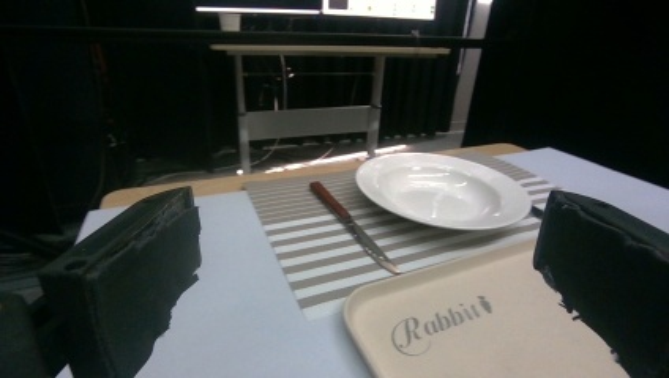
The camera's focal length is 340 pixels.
How far into the scene is the surface at x=202, y=287, counting from the camera (metres)? Round it. Leave out the unit.

0.30

Give me the range from the camera to the surface at x=302, y=101. (in metres) Round it. Leave out the unit.

2.07

What's the z-distance of the surface at x=79, y=208 from the camera (metres)? Round it. Leave out the unit.

1.28

How far is the surface at x=256, y=107 from where the picture was taken (metres)? Round it. Leave out the unit.

1.91

Estimate the camera's range to the surface at x=276, y=348. (in metres) Round it. Leave out the unit.

0.25

